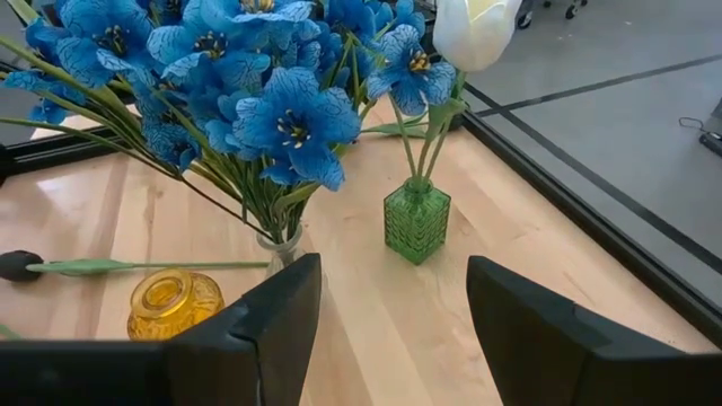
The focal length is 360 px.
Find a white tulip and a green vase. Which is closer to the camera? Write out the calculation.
White tulip: pixel (475, 26), depth ≈ 13.5 cm
Green vase: pixel (417, 204), depth ≈ 36.5 cm
Depths: 13.5 < 36.5
Closer to the camera: white tulip
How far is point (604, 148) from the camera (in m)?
2.019
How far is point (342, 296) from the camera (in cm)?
37.9
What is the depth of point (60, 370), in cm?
3.5
